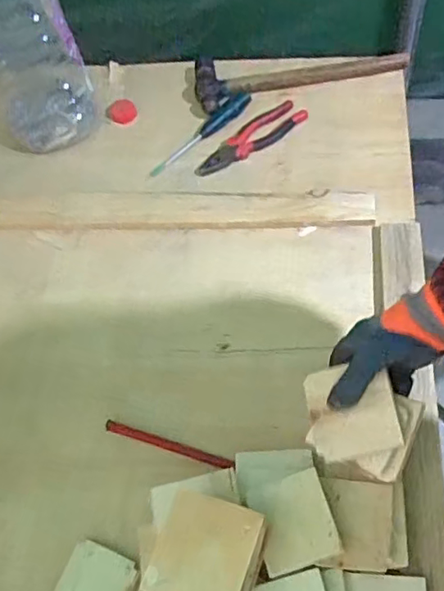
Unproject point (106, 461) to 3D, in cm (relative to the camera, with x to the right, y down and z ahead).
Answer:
(-13.6, 20.0, 68.1)

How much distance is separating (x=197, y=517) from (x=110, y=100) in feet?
2.294

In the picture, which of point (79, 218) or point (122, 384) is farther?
point (79, 218)

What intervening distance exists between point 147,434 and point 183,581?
9.24 inches

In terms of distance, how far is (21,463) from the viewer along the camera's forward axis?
0.690 meters

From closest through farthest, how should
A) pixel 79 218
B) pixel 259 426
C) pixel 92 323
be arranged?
pixel 259 426 < pixel 92 323 < pixel 79 218

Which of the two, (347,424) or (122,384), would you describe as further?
(122,384)

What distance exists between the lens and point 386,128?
89.9 cm

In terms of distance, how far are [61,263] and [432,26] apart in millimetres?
916

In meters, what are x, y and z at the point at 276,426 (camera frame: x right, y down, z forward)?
(0.068, 0.163, 0.686)

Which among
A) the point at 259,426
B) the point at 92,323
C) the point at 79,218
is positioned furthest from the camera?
the point at 79,218

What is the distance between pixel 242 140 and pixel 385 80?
0.242 m

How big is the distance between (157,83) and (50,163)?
221 mm

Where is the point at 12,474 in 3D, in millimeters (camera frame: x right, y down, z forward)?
(-244, 214, 682)

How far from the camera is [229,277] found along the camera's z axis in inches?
31.42

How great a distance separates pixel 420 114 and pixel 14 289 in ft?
3.296

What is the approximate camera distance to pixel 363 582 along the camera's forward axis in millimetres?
545

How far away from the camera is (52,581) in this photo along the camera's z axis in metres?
0.608

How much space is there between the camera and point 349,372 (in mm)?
567

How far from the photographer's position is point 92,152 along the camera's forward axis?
3.041 ft

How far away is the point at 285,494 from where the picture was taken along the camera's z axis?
56.0 cm

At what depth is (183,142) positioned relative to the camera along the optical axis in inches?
36.72
